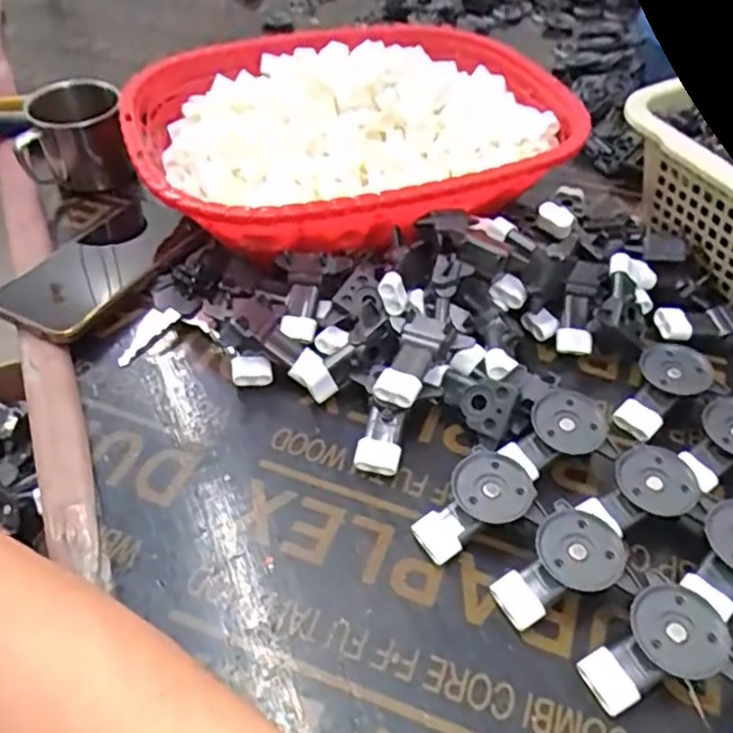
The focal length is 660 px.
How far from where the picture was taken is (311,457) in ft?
1.314

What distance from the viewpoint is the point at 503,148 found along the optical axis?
1.759 ft

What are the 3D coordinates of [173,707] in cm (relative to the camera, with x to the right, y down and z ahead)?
(-7.3, 12.9, 24.9)

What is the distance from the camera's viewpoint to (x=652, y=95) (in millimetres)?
500

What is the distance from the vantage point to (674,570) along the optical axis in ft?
1.172

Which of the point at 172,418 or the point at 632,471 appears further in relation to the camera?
the point at 172,418

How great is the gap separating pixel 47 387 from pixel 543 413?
1.022 ft

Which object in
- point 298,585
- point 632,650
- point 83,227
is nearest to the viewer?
point 632,650

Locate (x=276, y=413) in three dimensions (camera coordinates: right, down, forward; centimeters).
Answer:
(-5.8, 3.0, 42.3)

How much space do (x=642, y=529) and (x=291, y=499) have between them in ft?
0.679

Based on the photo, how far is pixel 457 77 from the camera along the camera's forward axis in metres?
0.573

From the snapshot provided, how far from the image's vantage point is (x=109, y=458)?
39.7 cm

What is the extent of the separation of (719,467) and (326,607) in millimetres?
244

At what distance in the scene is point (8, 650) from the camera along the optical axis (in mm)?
252

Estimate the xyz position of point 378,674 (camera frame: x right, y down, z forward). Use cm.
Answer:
(0.6, 14.9, 31.9)

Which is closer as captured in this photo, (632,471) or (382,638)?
(382,638)

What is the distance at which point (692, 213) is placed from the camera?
48.6 cm

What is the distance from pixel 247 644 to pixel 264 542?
0.180 feet

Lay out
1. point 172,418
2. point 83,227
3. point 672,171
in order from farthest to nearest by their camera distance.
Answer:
1. point 83,227
2. point 672,171
3. point 172,418

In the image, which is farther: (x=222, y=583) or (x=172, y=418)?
(x=172, y=418)

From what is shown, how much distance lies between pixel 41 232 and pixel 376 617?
454 millimetres

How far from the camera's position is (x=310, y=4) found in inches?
34.55

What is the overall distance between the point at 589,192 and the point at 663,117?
130mm
